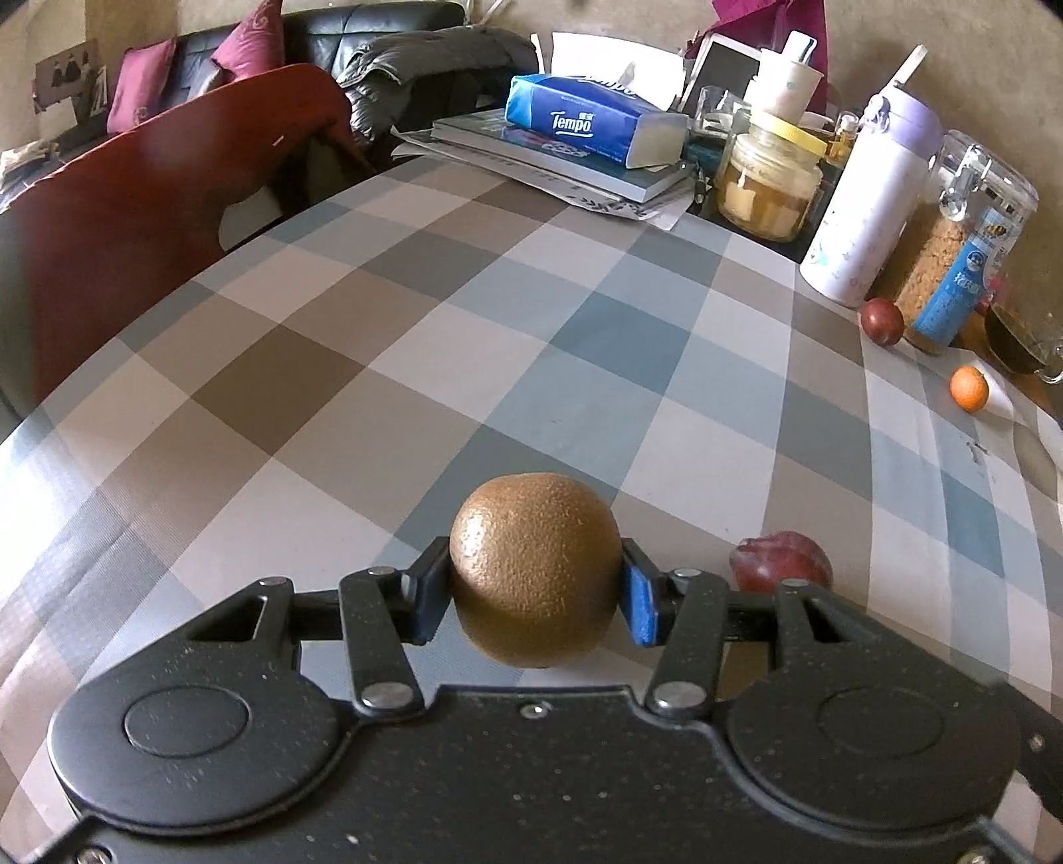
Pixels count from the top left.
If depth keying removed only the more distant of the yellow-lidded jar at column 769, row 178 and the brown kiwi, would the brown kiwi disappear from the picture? no
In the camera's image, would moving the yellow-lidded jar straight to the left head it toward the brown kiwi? yes
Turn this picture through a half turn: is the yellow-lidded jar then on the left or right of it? left
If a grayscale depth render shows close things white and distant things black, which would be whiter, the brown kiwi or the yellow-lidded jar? the brown kiwi
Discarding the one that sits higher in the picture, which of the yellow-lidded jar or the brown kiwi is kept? the brown kiwi
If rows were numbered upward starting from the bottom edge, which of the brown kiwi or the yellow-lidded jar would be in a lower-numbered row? the brown kiwi
